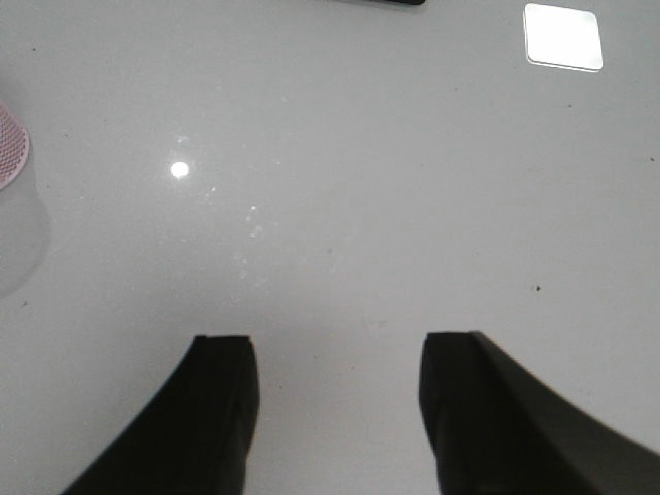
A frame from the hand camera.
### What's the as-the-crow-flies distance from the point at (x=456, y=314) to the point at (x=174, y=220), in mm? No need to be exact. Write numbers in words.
Two hundred seven millimetres.

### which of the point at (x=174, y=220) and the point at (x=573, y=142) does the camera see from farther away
The point at (x=573, y=142).

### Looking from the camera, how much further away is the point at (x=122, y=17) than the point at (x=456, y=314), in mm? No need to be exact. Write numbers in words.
Eighty-seven millimetres.

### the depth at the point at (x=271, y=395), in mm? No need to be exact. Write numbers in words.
Three hundred seventeen millimetres.

